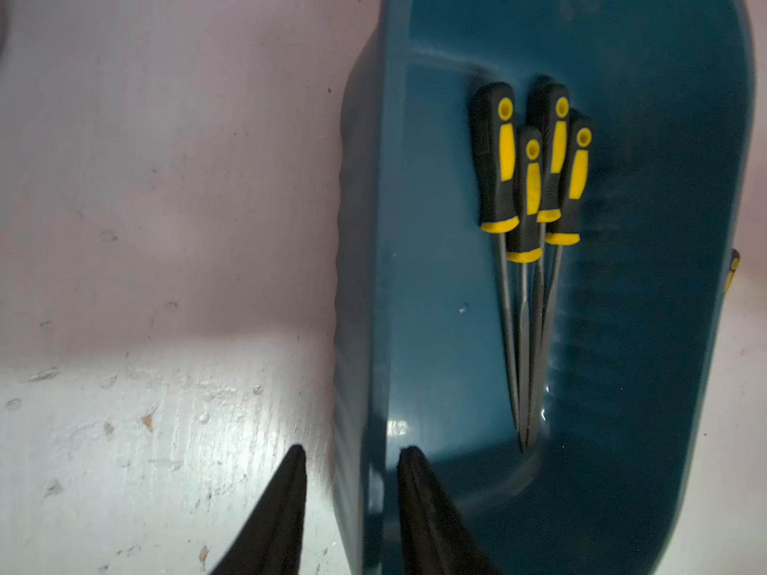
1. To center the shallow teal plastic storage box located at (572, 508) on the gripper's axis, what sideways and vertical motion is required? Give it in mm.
Move 118 mm right and 91 mm down.
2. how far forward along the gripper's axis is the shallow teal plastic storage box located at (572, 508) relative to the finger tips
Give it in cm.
4.0 cm from the fingertips.
